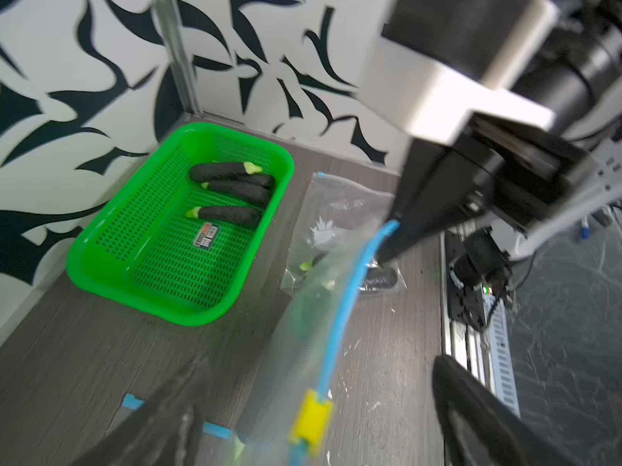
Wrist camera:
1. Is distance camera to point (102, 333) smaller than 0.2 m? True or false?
False.
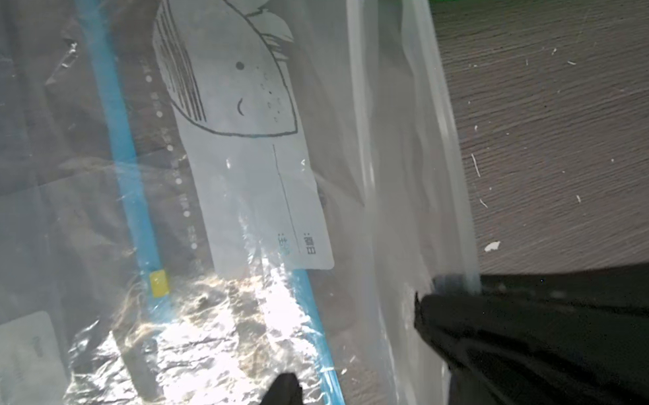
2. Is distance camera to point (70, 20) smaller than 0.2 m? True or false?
False.
